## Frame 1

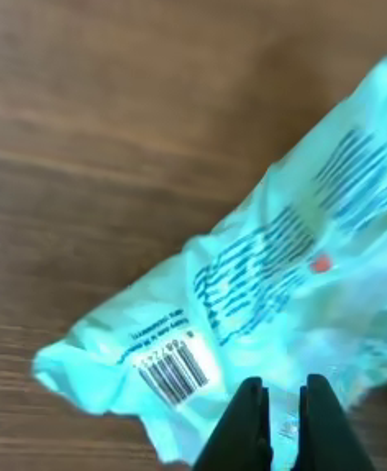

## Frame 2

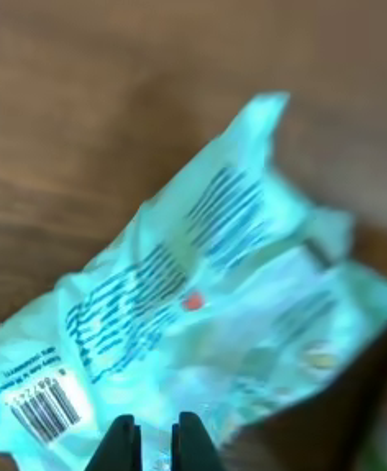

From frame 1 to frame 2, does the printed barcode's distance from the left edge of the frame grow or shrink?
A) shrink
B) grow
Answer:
A
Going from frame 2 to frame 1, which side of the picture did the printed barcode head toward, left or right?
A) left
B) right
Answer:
B
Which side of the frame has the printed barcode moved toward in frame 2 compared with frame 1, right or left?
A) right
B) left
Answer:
B
